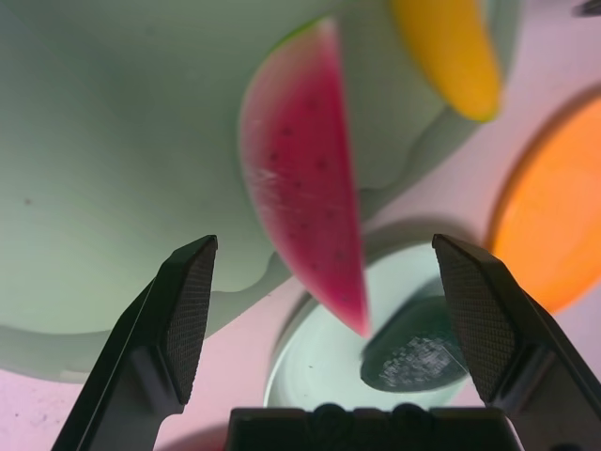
**The spot at pixel [234, 173]: more than 10 inches from the lens or not?
Options: Yes | No**
No

**Need to know how much deeper the spot at pixel [478, 21] is than the spot at pixel [528, 303].
Options: 3.4 inches | 1.8 inches**
3.4 inches

**If I'm looking through this camera, how far away is the spot at pixel [468, 423]?
Options: 1.6 inches | 3.7 inches | 5.6 inches | 2.4 inches**
2.4 inches

**Give the depth of the spot at pixel [91, 70] relative to the camera.
Options: 3.3 inches | 5.5 inches**
5.5 inches

